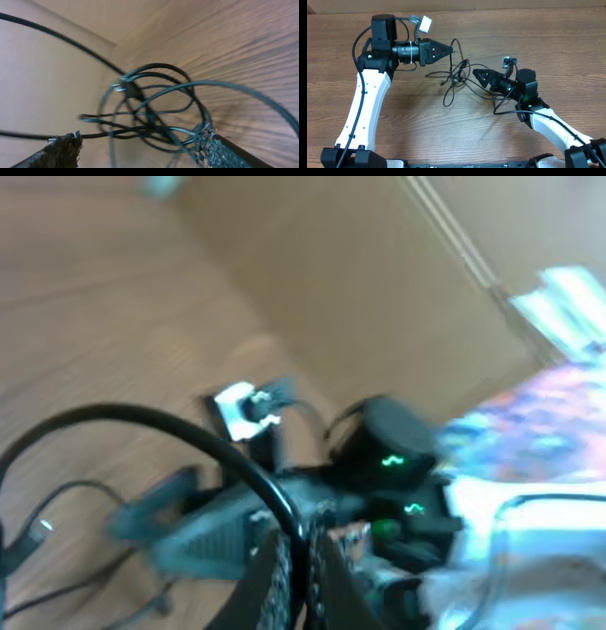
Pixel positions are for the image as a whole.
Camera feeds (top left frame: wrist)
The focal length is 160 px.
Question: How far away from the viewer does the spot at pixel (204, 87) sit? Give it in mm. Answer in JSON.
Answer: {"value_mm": 281}

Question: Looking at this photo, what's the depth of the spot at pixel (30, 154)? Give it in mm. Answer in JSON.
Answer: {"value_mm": 732}

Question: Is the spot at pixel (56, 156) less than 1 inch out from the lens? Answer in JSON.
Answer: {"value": false}

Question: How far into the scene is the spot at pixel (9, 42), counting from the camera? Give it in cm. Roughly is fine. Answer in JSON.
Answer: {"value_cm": 73}

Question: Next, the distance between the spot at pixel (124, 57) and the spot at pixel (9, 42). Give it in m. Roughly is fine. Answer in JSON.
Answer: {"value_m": 0.55}

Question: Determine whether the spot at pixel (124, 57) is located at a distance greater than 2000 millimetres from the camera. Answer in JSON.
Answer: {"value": false}

